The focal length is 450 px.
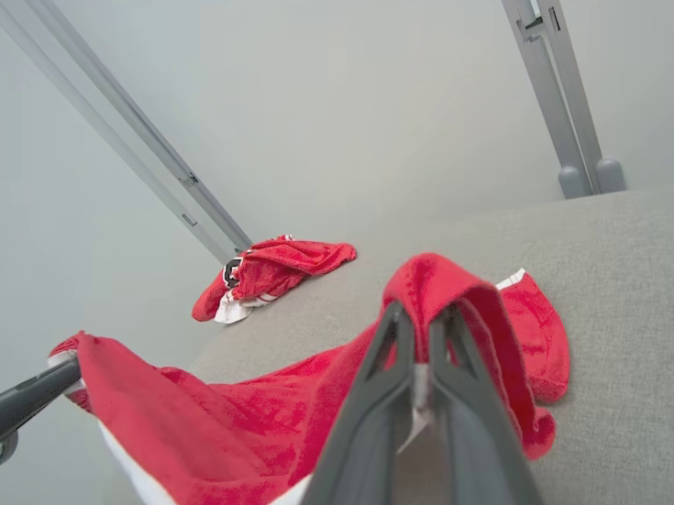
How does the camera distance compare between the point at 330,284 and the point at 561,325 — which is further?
the point at 330,284

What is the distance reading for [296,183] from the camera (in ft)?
3.910

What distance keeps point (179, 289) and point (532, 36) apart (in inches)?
44.66

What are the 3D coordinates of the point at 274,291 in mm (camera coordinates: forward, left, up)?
(695, 91, -61)

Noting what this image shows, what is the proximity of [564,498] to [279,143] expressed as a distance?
3.312ft

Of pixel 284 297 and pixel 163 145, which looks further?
pixel 163 145

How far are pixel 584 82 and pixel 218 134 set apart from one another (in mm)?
879

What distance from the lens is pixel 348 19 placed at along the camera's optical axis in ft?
2.703

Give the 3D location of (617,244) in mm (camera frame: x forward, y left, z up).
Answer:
(375, -252, 8)

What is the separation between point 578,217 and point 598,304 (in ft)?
0.477

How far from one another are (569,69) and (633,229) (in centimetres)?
40.4

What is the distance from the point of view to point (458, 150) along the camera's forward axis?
0.874m

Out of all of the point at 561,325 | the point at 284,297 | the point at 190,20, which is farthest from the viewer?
the point at 190,20

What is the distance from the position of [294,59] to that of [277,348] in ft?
2.052

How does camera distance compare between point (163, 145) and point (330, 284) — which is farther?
point (163, 145)

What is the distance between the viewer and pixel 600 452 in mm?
250

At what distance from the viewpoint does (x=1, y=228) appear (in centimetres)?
118.8

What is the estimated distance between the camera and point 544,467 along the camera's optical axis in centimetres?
26.5

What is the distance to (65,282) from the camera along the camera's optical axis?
1263 millimetres

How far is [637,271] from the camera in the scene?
33.7 cm

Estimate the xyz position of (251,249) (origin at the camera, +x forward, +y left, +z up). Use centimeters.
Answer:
(70.0, 12.4, 0.2)

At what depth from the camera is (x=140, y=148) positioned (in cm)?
131.6

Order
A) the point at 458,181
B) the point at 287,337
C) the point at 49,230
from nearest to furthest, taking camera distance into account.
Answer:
the point at 287,337
the point at 458,181
the point at 49,230
